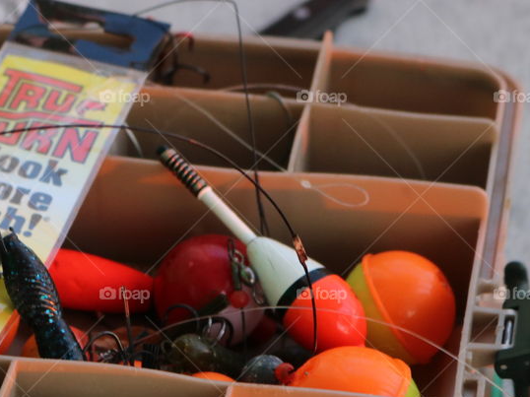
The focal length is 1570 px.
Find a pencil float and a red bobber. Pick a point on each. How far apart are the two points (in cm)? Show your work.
Pencil float: at (284, 273), depth: about 51.7 cm
Red bobber: at (204, 282), depth: about 52.9 cm
Gap across the image: about 2.6 cm
Depth gap = 52.9 - 51.7 = 1.2 cm
Total distance = sqrt(gap across the image^2 + depth gap^2) = sqrt(2.6^2 + 1.2^2) = 2.9 cm
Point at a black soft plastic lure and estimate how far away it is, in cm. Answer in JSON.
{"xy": [20, 291], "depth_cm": 50.5}
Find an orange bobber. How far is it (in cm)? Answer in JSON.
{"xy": [357, 372], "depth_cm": 48.6}
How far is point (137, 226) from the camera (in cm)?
57.4
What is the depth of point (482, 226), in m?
0.536
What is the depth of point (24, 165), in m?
0.556
